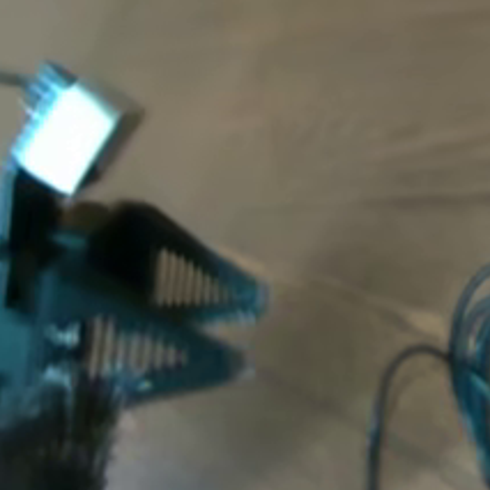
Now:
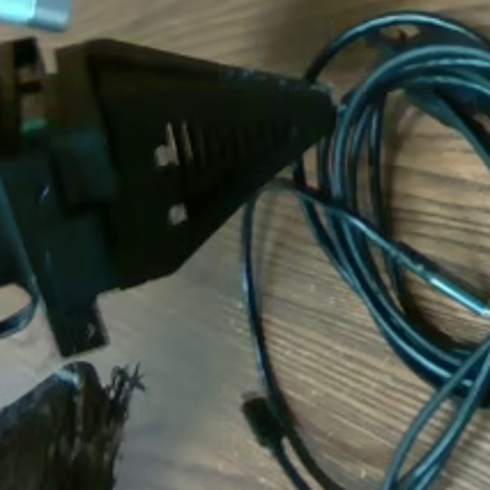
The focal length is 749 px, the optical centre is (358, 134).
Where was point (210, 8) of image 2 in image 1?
[400, 210]
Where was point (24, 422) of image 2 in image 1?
on the gripper
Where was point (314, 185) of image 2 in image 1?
[457, 358]
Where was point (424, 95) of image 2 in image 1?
out of view
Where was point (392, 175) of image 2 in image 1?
out of view
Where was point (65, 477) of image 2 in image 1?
on the gripper
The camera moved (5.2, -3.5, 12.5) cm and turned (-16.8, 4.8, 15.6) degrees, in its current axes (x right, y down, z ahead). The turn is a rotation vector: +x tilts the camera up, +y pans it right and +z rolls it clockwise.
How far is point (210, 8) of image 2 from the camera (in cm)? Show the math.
In image 1: (400, 210)
Lens distortion: small
Corrected for the turn = (400, 210) rotated by (16.8, -4.8, -15.6) degrees = (327, -15)
Parallax in x = 327 - 210 = 117 px
Pixels from centre = 327 - 358 = -31 px
Depth = (focal length * move right - pixels from centre * move ahead) / parallax = (749 * 5.2 - (-31) * 12.5) / 117 = (3894.8 - (-387.5)) / 117 = 4282.3 / 117 = 36.6 cm
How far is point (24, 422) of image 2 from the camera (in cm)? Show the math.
In image 1: it moves with the camera, so can't triangulate
Depth ~ 7.3 cm
